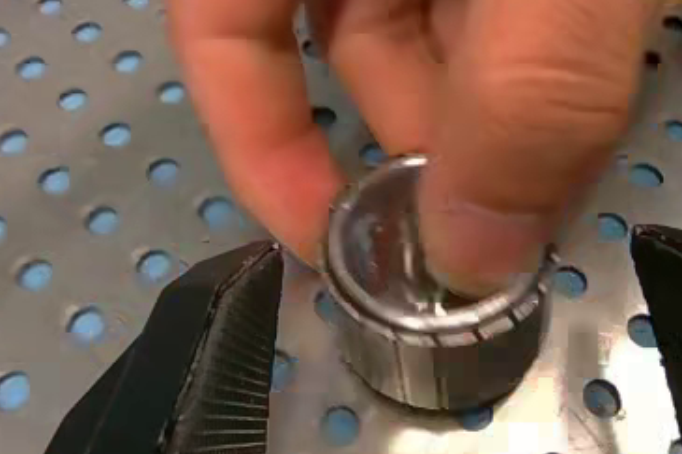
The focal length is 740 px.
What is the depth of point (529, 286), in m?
0.111
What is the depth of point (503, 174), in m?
0.083
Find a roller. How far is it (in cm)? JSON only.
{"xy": [436, 303], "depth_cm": 11.2}
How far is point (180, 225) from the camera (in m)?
0.162
